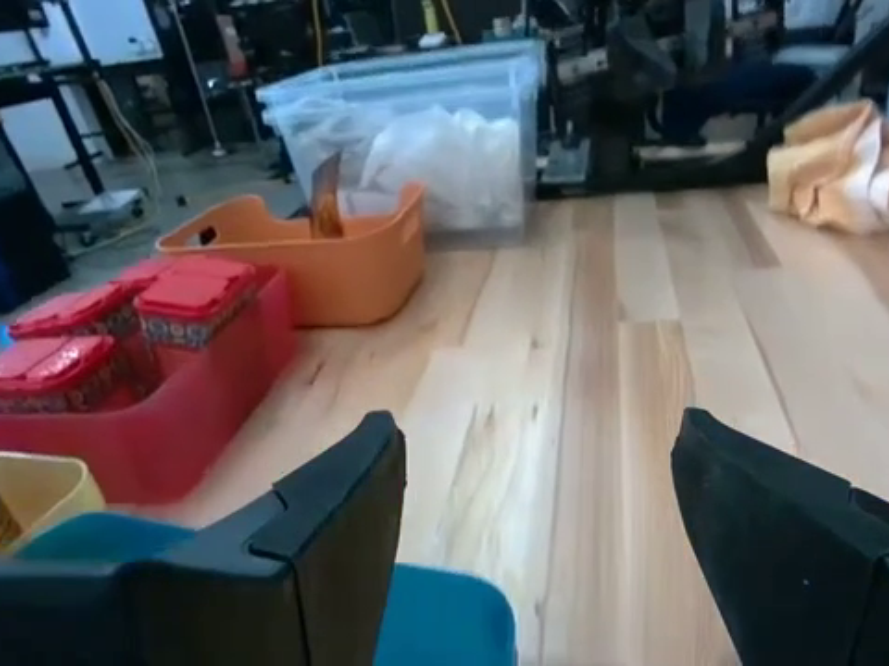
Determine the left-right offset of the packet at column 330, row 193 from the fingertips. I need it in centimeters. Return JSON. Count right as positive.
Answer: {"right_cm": -13.8}
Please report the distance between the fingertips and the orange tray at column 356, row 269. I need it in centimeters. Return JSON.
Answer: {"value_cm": 36.3}
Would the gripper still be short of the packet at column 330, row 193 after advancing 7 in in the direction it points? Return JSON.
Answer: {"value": true}
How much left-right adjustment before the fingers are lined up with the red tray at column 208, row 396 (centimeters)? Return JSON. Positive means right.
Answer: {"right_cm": -17.0}
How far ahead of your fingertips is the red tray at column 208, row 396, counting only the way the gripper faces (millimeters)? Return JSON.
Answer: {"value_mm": 218}
